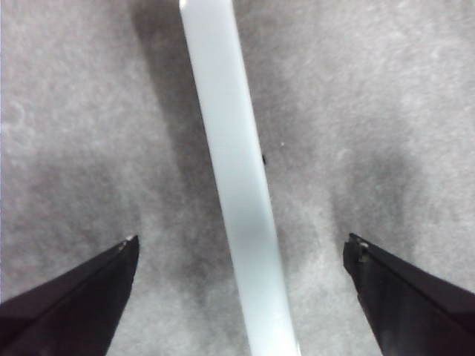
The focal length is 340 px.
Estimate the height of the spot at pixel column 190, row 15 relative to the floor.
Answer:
It's 2.5 centimetres up.
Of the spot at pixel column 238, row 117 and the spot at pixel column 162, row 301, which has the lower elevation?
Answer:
It's the spot at pixel column 162, row 301.
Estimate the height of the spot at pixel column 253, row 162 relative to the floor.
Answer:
It's 2.3 centimetres up.
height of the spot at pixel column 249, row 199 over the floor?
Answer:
Its height is 2.1 centimetres.
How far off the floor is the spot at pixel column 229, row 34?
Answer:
Its height is 2.7 centimetres.
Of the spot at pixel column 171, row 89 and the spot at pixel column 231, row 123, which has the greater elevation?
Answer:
It's the spot at pixel column 231, row 123.
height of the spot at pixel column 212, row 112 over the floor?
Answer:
Its height is 2.3 centimetres.
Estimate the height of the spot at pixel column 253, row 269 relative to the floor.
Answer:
It's 1.7 centimetres up.
